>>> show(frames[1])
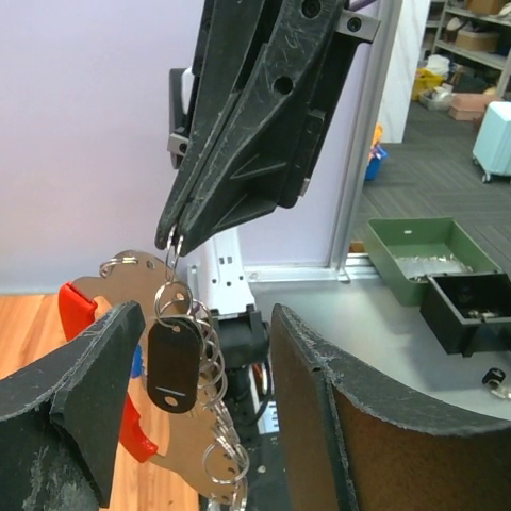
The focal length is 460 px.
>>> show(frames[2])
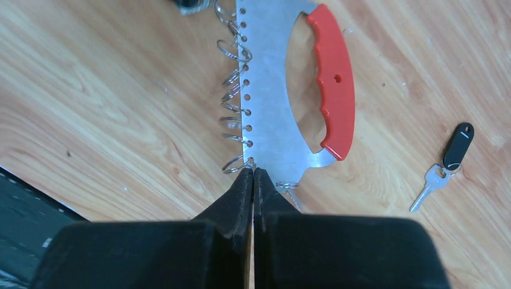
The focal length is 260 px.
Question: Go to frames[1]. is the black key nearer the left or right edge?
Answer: left

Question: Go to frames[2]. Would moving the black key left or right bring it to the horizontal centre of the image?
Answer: left

